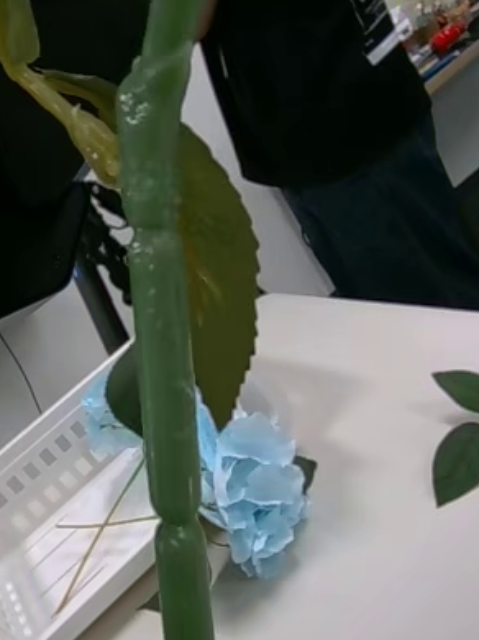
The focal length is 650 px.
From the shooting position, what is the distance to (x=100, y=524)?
0.69 metres

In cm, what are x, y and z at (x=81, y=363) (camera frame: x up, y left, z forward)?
(-15.7, 56.9, 228.4)

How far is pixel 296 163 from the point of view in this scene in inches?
43.83

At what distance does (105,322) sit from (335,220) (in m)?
0.45

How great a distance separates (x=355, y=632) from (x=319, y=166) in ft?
2.70

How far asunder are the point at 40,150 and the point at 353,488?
0.47 meters

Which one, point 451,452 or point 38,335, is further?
point 38,335

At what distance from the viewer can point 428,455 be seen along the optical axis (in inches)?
20.73

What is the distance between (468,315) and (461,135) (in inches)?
97.32

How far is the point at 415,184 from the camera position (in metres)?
1.09

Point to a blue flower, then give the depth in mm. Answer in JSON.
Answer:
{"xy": [245, 481], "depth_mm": 504}

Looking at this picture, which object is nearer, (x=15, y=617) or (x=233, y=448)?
(x=233, y=448)

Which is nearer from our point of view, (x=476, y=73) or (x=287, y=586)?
(x=287, y=586)

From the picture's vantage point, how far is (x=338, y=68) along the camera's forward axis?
101.0 cm

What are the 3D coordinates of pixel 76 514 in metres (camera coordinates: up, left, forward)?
(-0.229, 0.192, 0.734)

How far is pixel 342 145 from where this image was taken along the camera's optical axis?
3.497ft

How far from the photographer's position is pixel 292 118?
1068 millimetres

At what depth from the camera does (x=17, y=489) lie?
75.8 cm

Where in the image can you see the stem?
[166,386]
